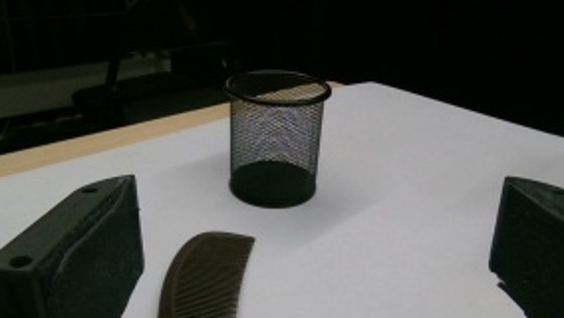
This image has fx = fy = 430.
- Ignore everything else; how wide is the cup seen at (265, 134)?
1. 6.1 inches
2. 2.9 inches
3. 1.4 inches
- 2
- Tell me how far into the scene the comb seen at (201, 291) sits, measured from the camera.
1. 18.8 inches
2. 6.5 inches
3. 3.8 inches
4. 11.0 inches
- 4
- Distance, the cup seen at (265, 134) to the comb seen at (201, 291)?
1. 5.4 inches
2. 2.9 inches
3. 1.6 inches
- 1
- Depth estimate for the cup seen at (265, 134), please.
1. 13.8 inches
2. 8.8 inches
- 1
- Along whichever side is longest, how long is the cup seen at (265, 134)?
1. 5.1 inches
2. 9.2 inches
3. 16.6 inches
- 1
